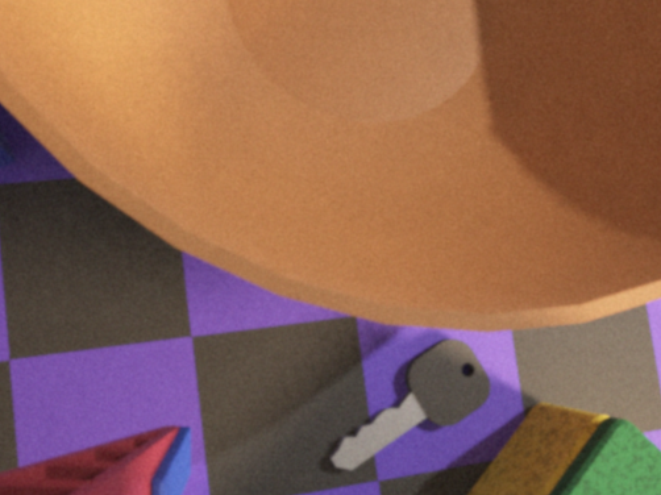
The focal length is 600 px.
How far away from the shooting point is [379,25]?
17.7 cm

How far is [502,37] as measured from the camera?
18.4 cm

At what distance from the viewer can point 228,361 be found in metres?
0.159

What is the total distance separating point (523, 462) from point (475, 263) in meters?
0.059

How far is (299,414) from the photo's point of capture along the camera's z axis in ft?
0.529

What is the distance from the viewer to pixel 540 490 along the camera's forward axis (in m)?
0.143

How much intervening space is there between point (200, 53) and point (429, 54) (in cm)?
6.6

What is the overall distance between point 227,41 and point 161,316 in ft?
0.253

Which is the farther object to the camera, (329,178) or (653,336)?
(653,336)

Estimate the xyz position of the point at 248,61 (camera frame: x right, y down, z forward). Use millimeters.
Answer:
(-23, -51, 167)

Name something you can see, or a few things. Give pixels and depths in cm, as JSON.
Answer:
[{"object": "key", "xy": [423, 399], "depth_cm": 16.5}]

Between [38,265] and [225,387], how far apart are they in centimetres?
5.8

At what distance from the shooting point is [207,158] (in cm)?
14.3

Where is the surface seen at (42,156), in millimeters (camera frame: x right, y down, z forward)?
(-76, -24, 157)

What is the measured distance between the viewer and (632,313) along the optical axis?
0.186 meters

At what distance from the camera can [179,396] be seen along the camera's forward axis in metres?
0.155
